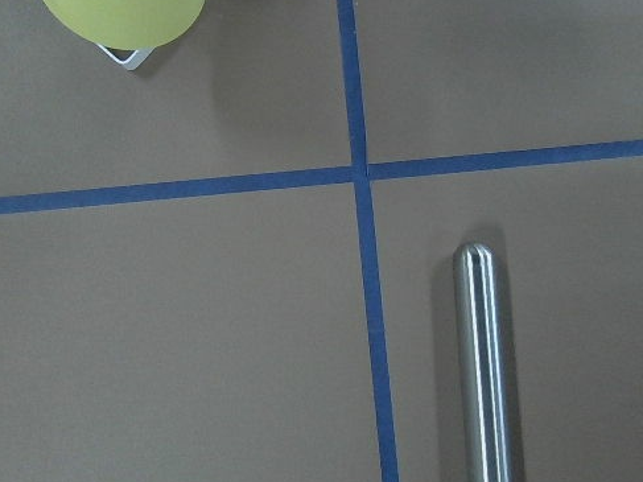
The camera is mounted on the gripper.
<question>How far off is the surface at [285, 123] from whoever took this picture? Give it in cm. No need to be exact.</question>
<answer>About 36 cm from the camera.</answer>
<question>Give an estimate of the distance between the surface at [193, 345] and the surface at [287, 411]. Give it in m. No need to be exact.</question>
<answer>Approximately 0.07 m.</answer>
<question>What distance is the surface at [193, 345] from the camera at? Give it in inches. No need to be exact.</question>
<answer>About 14 in.</answer>
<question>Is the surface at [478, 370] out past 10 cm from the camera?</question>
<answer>yes</answer>
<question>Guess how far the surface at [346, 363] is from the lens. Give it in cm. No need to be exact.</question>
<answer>Roughly 36 cm from the viewpoint.</answer>
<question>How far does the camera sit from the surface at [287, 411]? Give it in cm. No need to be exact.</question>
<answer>Its depth is about 36 cm.</answer>
